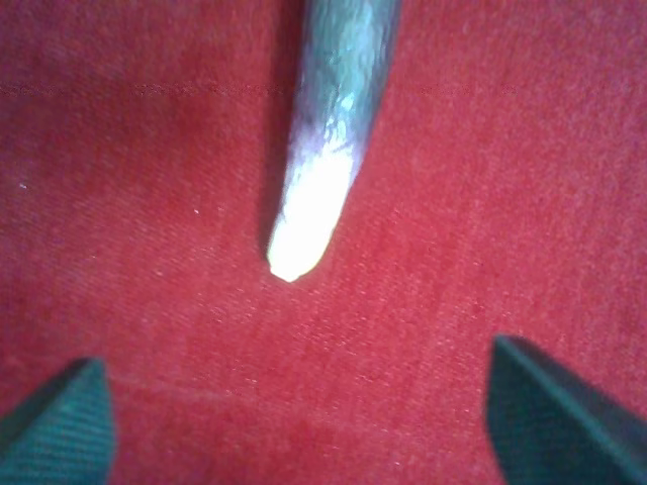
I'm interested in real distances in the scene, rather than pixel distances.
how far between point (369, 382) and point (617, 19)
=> 214 millimeters
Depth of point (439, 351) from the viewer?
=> 304 millimeters
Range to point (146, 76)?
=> 282 millimeters
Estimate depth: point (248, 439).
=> 297 millimeters
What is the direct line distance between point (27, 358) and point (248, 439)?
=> 106 millimeters
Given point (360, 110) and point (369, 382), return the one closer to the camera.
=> Point (360, 110)
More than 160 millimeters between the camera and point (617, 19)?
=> Yep
